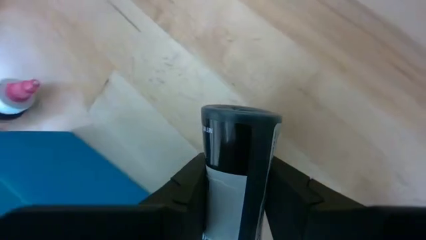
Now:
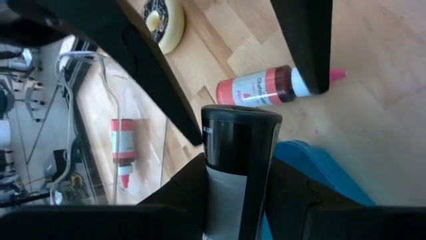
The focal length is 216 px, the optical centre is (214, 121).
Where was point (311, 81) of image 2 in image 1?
moved
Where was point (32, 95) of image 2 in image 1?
out of view
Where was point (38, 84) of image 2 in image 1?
out of view
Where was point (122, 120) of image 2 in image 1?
out of view
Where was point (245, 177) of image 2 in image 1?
moved
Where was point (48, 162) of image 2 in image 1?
out of view
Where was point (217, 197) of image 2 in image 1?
moved
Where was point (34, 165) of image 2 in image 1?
out of view
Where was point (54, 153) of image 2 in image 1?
out of view
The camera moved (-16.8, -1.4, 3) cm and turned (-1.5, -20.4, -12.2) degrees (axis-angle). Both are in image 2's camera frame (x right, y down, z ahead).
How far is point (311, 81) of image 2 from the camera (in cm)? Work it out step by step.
In image 1: it moved, so can't triangulate
Depth ≈ 9.1 cm
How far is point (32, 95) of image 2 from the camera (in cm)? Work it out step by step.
In image 1: out of view, so can't triangulate
Depth ≈ 390.2 cm
